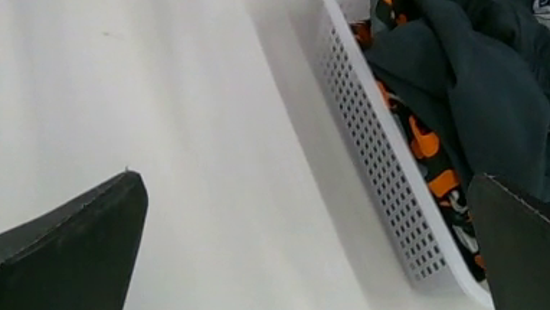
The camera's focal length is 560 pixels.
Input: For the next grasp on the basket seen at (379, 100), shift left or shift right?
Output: Right.
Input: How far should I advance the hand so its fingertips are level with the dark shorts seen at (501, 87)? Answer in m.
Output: Approximately 0.192 m.
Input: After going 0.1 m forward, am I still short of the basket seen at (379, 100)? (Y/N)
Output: Y.
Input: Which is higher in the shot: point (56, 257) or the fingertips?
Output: The fingertips.
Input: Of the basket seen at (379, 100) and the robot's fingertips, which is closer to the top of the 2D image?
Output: The basket seen at (379, 100).
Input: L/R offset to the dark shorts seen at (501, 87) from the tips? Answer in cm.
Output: 13.3 cm to the right.
